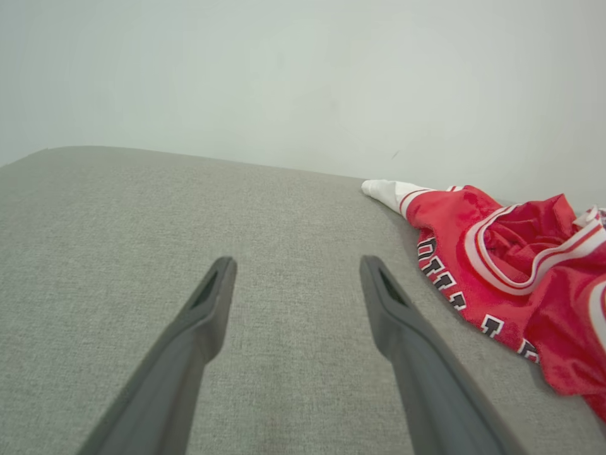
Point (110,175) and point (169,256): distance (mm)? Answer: Approx. 172 mm.
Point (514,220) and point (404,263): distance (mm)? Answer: Approx. 126 mm.
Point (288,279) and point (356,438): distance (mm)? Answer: Approx. 112 mm.
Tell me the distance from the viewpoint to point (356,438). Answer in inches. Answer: Approx. 6.6 in.
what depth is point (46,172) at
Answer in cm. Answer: Approx. 33.8 cm.
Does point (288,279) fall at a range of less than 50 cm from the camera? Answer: Yes.
